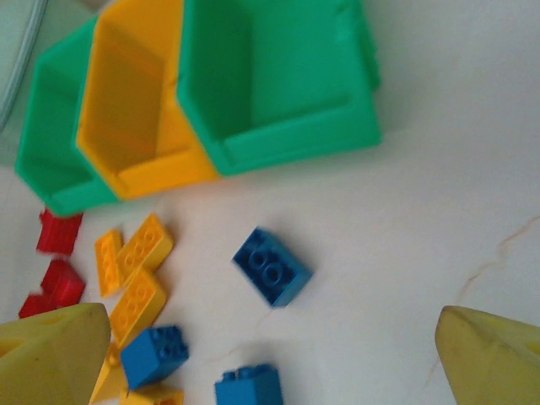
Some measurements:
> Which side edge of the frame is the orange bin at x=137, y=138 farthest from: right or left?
right
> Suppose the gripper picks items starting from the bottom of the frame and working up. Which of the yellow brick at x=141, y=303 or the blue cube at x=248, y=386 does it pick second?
the yellow brick
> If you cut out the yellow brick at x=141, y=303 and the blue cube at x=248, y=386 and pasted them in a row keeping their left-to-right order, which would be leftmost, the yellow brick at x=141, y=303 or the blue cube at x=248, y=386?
the yellow brick
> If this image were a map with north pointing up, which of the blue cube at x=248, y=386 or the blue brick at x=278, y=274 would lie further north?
the blue brick
